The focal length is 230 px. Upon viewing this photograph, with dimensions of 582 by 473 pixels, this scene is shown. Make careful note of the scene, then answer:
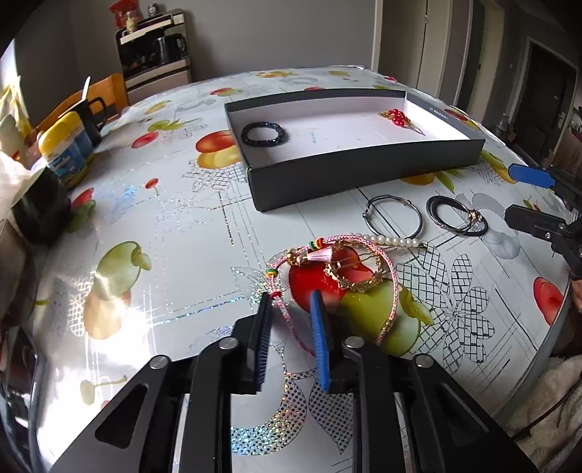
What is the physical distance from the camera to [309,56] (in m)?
1.185

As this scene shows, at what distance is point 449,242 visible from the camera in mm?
152

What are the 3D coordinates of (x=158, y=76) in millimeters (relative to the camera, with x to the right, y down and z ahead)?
(-606, -737, 746)

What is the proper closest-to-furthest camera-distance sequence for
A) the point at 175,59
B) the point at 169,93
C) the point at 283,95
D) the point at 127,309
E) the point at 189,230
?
the point at 127,309
the point at 189,230
the point at 283,95
the point at 169,93
the point at 175,59

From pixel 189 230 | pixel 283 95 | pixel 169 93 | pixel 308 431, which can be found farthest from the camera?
pixel 169 93

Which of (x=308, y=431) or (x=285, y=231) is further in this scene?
(x=285, y=231)

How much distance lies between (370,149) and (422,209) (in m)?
0.069

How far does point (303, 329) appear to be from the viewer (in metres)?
0.119

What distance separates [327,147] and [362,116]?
0.120 meters

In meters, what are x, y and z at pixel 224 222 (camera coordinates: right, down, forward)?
(-0.051, -0.011, 0.171)

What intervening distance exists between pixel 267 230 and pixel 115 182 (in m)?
0.224

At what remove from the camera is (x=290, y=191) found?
0.169 metres

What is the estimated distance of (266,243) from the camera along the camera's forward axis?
0.157 metres

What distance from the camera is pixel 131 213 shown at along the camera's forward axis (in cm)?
18.6

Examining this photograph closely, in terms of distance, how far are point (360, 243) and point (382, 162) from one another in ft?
0.265

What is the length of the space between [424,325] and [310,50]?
1643 millimetres

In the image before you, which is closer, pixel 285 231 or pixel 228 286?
pixel 228 286

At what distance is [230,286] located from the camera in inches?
5.40

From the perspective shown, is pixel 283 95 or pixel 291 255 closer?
pixel 291 255

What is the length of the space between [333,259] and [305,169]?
6.5cm

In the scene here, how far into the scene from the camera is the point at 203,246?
158mm

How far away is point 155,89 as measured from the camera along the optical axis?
772mm

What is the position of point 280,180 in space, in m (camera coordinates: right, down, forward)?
(-0.008, -0.038, 0.157)
